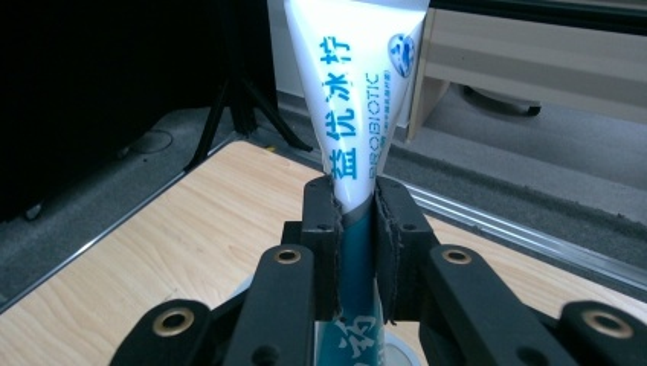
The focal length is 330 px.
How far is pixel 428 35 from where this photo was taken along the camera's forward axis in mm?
1238

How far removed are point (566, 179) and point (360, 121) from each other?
5.215ft

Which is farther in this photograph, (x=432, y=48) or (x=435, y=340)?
(x=432, y=48)

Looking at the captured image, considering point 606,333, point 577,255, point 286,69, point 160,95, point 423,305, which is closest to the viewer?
point 606,333

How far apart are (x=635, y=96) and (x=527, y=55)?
339 millimetres

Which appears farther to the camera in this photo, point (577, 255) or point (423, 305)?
point (577, 255)

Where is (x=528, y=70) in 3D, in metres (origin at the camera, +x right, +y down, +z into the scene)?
(0.709, -0.386, 1.134)

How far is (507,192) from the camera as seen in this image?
4.265 ft

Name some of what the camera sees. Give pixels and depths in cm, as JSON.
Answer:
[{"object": "white-and-teal toothpaste tube", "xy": [354, 98], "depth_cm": 9.0}]

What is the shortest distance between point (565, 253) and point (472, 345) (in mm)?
1315

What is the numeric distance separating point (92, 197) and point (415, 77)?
1433 millimetres

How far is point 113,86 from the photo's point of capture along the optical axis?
4.251 feet

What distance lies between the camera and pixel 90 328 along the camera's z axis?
0.364m

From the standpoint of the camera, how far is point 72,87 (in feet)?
3.863

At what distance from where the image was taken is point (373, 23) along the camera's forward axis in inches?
3.47

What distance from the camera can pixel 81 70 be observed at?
1177 millimetres

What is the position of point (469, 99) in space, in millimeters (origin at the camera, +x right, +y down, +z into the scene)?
(793, -450, 1790)

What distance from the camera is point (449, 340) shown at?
65mm
